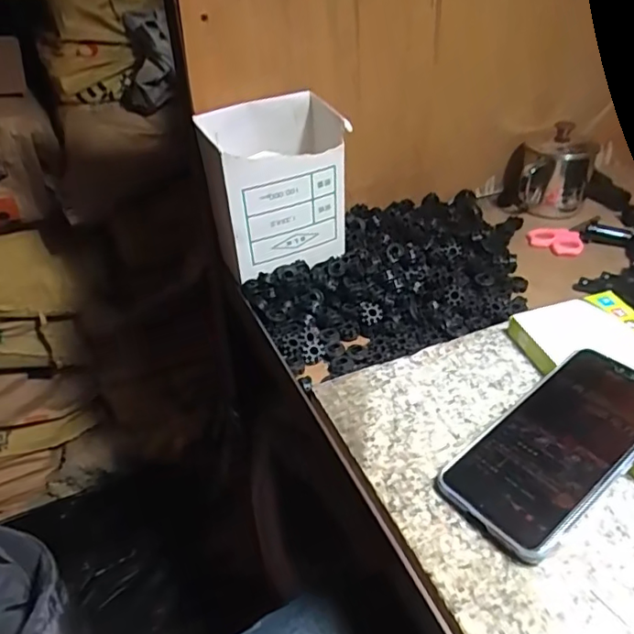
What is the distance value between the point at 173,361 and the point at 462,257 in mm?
731

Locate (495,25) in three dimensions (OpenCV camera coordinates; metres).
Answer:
(0.182, -0.299, 0.579)

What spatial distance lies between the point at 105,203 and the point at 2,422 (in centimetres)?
53.1

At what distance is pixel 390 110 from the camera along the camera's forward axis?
599 millimetres

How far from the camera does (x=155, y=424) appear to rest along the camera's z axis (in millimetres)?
1244

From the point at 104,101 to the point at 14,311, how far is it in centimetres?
38.3

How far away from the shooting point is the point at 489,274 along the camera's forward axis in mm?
567

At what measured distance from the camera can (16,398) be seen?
1.106 meters

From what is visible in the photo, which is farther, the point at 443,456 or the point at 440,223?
the point at 440,223

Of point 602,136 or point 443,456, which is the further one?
point 602,136

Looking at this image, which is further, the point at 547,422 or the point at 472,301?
the point at 472,301

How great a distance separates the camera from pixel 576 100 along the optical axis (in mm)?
691

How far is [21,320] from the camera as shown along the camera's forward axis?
97.7 centimetres

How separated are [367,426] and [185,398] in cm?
89.0

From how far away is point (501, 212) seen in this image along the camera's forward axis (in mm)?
705

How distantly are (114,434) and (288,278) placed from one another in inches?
34.51

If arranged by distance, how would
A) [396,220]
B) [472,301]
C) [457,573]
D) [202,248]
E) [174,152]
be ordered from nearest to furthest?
1. [457,573]
2. [472,301]
3. [396,220]
4. [174,152]
5. [202,248]

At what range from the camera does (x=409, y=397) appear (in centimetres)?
42.4

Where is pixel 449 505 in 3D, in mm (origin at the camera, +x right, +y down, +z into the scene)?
(81, 116, 347)

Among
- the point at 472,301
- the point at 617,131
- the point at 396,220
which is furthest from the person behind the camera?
the point at 617,131

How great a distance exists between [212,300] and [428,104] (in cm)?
59.9

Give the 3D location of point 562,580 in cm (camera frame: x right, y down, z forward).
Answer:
(13.5, 14.4, 30.9)

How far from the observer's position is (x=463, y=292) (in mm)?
530
